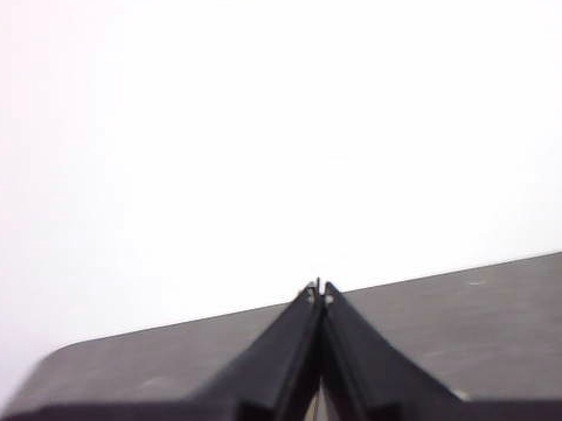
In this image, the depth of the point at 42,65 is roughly 0.729 m.
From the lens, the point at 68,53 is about 0.726 m away.
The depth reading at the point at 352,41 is 0.728 m.
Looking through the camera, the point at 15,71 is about 0.730 m away.
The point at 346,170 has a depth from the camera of 0.770 m.
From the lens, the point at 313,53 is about 0.731 m away.
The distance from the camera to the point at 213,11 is 0.716 m.
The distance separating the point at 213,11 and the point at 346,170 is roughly 0.287 m.
